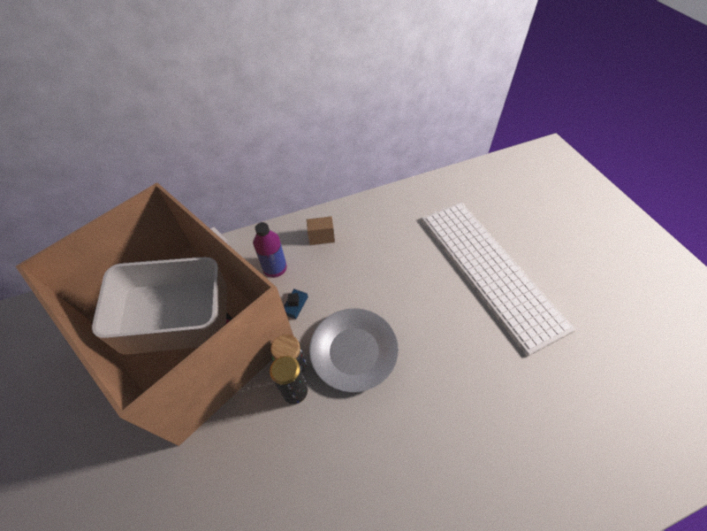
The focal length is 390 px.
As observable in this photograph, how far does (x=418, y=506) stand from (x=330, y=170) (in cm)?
106.2

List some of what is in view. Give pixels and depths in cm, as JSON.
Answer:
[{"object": "bin", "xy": [161, 304], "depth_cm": 80.5}, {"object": "can", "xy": [289, 379], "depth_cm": 67.9}, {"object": "plate", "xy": [353, 350], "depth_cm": 84.5}, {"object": "block", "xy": [296, 310], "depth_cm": 88.7}]

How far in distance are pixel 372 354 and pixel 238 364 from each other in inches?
10.99

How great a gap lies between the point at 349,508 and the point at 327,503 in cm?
4.0

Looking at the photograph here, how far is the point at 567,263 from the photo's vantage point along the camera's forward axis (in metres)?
0.97

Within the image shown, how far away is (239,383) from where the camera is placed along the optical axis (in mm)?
790

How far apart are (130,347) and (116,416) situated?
6.78 inches

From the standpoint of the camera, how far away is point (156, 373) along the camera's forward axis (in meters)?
0.82

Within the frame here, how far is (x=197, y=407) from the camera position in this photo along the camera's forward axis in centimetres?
71.6

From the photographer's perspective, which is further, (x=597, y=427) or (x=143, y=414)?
(x=597, y=427)

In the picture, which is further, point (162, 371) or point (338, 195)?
point (338, 195)

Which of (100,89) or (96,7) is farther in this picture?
(100,89)

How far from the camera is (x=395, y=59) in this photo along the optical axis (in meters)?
1.15

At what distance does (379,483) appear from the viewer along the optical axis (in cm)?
70.2

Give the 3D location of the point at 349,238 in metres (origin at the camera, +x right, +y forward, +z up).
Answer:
(-0.011, 1.028, 0.071)

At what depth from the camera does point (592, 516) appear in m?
0.67

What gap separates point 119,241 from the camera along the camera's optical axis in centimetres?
85.2

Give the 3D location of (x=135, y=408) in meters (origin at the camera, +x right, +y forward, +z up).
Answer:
(-0.326, 0.580, -0.214)
